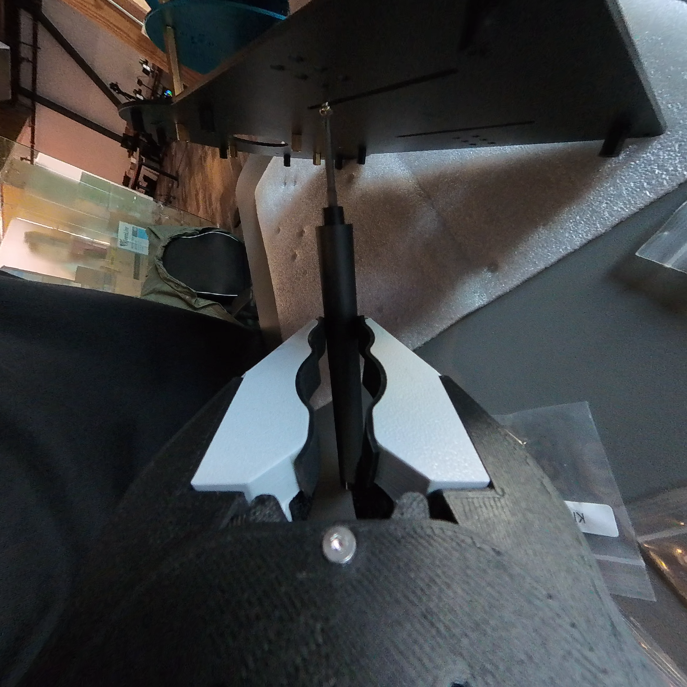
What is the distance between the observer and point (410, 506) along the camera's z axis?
59 millimetres

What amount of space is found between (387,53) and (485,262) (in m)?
0.105

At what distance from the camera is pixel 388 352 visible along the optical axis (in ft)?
0.348

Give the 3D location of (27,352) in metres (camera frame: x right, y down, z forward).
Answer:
(-0.193, 0.006, 0.176)

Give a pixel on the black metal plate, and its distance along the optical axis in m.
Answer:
[427,55], 0.069 m

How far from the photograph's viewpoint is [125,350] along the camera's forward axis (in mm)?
219

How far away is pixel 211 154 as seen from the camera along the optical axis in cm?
391.4

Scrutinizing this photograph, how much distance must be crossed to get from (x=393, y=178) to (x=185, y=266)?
157.4 cm

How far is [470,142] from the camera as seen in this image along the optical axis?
144mm

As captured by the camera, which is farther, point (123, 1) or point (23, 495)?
point (123, 1)

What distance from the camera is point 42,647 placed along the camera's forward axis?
5.20 inches

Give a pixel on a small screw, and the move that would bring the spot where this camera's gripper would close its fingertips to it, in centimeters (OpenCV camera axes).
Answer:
[326,107], offset (-0.5, -7.5, -4.6)

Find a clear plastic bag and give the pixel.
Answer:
[579, 513]

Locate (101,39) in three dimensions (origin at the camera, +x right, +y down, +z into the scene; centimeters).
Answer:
(-355.6, -447.0, 423.4)

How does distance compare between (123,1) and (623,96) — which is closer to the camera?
(623,96)

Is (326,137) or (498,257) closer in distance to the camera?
(326,137)

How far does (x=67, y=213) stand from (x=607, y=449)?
3.762 metres

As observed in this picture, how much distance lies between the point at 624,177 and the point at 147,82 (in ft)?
23.623

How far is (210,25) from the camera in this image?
150 mm

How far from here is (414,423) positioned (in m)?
0.078

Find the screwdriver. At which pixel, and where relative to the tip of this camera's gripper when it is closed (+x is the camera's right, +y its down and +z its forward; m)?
(340, 297), offset (0.000, -0.008, -0.023)
